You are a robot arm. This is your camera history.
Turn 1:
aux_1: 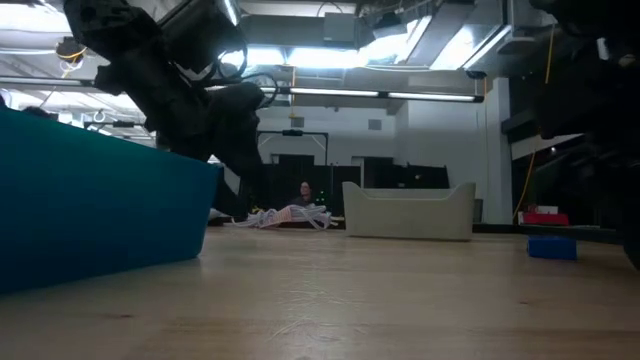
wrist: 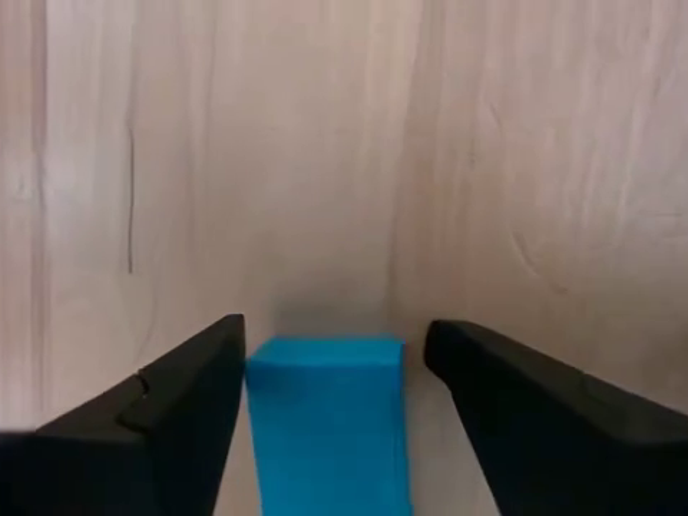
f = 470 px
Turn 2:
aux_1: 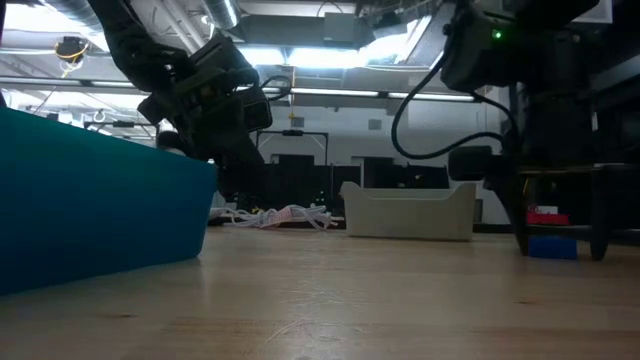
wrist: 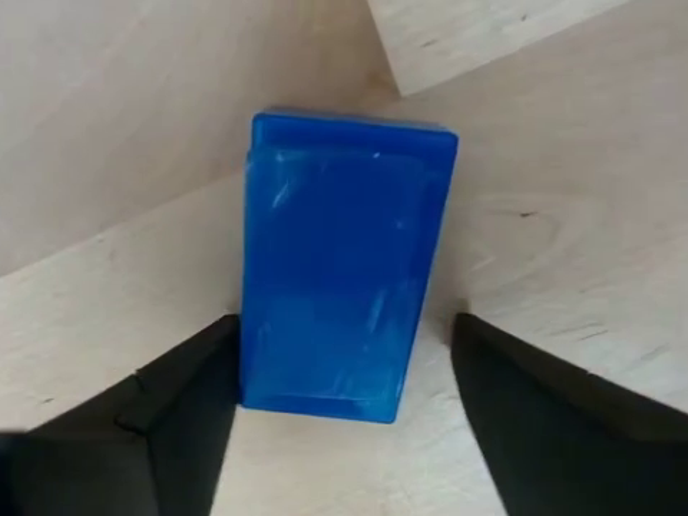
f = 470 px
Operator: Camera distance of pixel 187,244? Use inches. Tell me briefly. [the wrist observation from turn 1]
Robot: The photo places pixel 187,244 at a depth of 4.1 inches.
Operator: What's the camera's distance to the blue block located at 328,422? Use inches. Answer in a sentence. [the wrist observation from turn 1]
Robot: Looking through the camera, the blue block located at 328,422 is about 3.5 inches away.
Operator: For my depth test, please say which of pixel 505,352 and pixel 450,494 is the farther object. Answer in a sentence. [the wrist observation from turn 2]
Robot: When pixel 505,352 and pixel 450,494 are compared by camera distance, the farther is pixel 450,494.
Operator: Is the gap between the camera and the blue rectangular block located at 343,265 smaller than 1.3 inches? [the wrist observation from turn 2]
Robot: no
